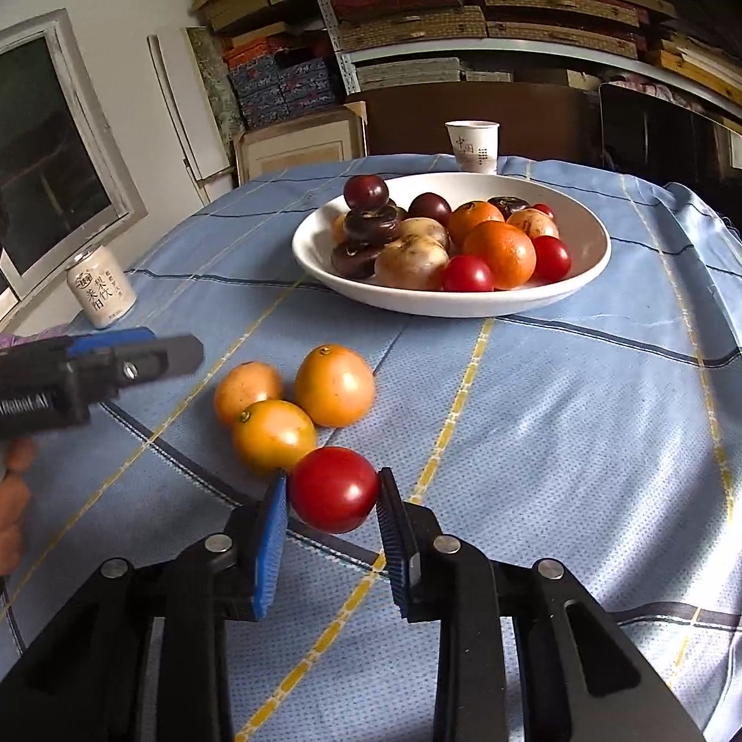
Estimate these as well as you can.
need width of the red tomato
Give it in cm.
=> About 2.9 cm across.
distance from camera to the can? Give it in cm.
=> The can sits about 31.4 cm away.
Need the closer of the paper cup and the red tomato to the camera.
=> It looks like the red tomato is nearer.
